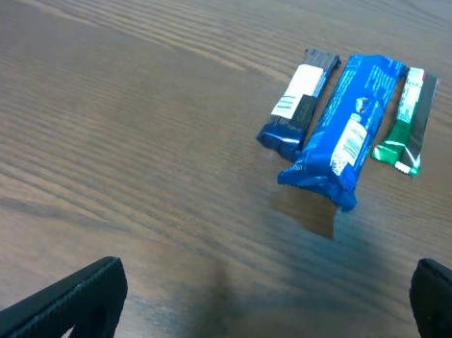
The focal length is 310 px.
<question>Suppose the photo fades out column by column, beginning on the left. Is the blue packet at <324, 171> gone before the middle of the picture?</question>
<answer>No.</answer>
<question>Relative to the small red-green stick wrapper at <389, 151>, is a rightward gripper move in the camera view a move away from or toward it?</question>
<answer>Toward.</answer>
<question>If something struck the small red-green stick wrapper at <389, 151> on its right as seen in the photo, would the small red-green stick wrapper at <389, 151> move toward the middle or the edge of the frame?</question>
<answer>The middle.</answer>
